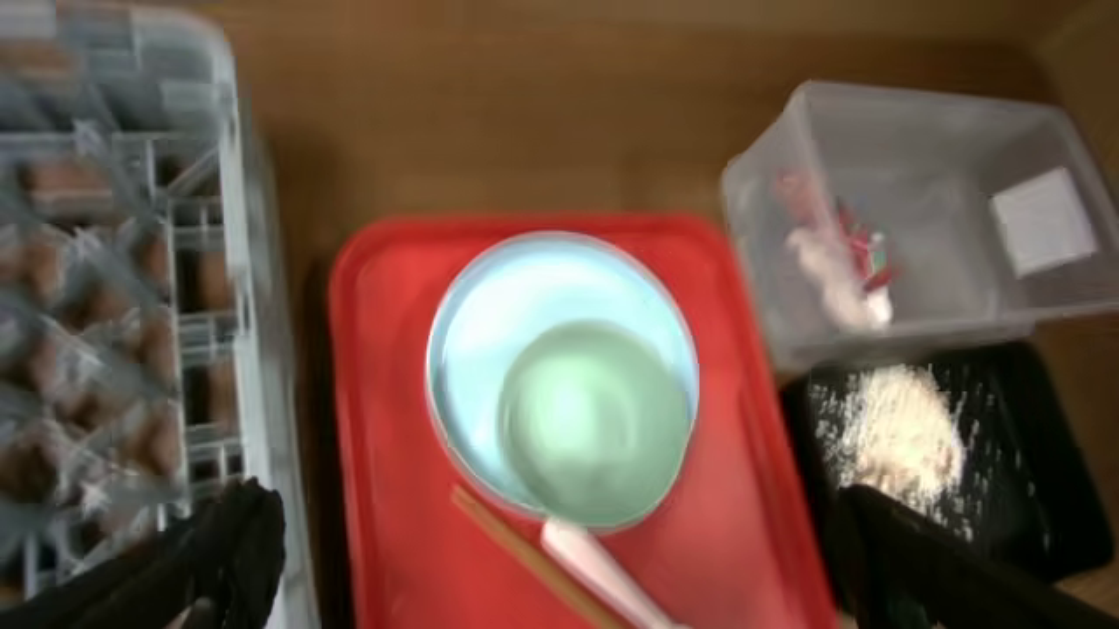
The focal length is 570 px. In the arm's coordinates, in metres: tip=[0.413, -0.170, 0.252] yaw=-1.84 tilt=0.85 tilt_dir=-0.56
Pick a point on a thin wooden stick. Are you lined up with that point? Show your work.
Thin wooden stick: at (521, 549)
Where the gripper would land if lowered vertically: (420, 518)
Offset right in the picture ≈ 0.061 m
Offset up in the picture ≈ -0.018 m
Picture right, in the arm's axes = (cos(yaw), sin(yaw)) = (cos(-1.84), sin(-1.84)) = (-0.266, -0.964)
Picture up, in the arm's axes = (-sin(yaw), cos(yaw)) = (0.964, -0.266)
Move = offset right · picture right + offset up · picture up = 0.061 · (-0.266, -0.964) + (-0.018) · (0.964, -0.266) = (-0.034, -0.054) m
New position = tip + move = (0.413, -0.170) + (-0.034, -0.054) = (0.379, -0.224) m
Length of the move = √((-0.034)² + (-0.054)²) = 0.064 m
Lined up (within 0.02 m)? 0.064 ≥ 0.02, so no
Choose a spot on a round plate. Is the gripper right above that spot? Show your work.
Round plate: at (549, 280)
Where the gripper would land if lowered vertically: (420, 518)
Offset right in the picture ≈ 0.073 m
Offset up in the picture ≈ 0.155 m
Picture right, in the arm's axes = (cos(yaw), sin(yaw)) = (cos(-1.84), sin(-1.84)) = (-0.266, -0.964)
Picture up, in the arm's axes = (-sin(yaw), cos(yaw)) = (0.964, -0.266)
Move = offset right · picture right + offset up · picture up = 0.073 · (-0.266, -0.964) + 0.155 · (0.964, -0.266) = (0.130, -0.112) m
New position = tip + move = (0.413, -0.170) + (0.130, -0.112) = (0.543, -0.282) m
Length of the move = √(0.130² + (-0.112)²) = 0.172 m
Lined up (within 0.02 m)? 0.172 ≥ 0.02, so no
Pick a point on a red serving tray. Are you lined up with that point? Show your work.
Red serving tray: at (721, 558)
Where the gripper would land if lowered vertically: (420, 518)
Offset right in the picture ≈ 0.200 m
Offset up in the picture ≈ -0.026 m
Picture right, in the arm's axes = (cos(yaw), sin(yaw)) = (cos(-1.84), sin(-1.84)) = (-0.266, -0.964)
Picture up, in the arm's axes = (-sin(yaw), cos(yaw)) = (0.964, -0.266)
Move = offset right · picture right + offset up · picture up = 0.200 · (-0.266, -0.964) + (-0.026) · (0.964, -0.266) = (-0.078, -0.186) m
New position = tip + move = (0.413, -0.170) + (-0.078, -0.186) = (0.335, -0.356) m
Length of the move = √((-0.078)² + (-0.186)²) = 0.202 m
Lined up (within 0.02 m)? 0.202 ≥ 0.02, so no
